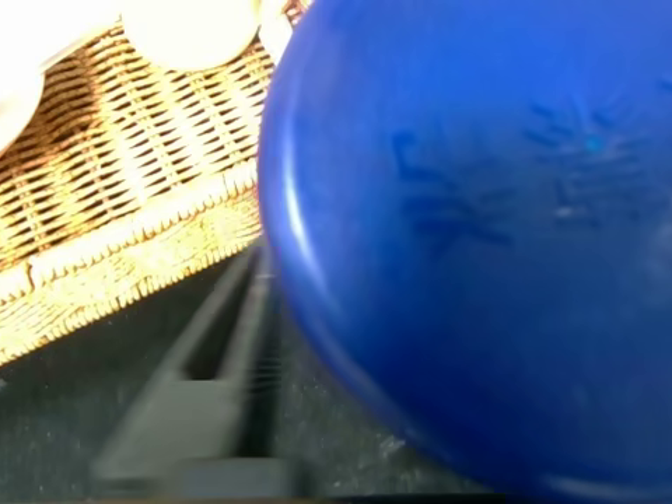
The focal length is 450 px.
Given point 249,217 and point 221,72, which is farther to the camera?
point 221,72

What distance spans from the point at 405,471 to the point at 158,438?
143mm

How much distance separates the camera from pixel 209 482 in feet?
0.20

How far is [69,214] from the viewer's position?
207 millimetres

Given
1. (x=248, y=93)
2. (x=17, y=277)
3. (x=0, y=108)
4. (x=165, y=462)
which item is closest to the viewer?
(x=165, y=462)

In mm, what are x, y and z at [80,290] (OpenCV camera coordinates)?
(-94, 14, 171)

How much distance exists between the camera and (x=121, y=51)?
0.23 m

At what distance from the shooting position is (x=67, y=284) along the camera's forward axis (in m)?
0.16

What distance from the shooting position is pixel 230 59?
21.5 cm

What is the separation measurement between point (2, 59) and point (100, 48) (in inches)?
2.02

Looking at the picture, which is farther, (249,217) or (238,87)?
(238,87)

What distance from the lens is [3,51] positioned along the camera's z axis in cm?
18.3

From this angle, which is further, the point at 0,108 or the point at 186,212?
the point at 0,108

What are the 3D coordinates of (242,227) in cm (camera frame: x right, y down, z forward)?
(-3.8, -1.0, 19.0)

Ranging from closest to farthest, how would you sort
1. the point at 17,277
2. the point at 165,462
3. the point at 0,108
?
the point at 165,462 → the point at 17,277 → the point at 0,108

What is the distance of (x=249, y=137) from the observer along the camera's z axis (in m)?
0.22

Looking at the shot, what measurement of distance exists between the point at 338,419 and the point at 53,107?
0.20m

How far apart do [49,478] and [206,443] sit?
0.542 ft

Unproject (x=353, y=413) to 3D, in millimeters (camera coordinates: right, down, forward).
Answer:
(8, 69, 192)

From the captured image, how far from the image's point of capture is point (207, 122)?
8.55 inches

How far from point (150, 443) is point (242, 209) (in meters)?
0.11

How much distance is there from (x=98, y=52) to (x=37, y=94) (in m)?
0.06

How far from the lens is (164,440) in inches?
2.72
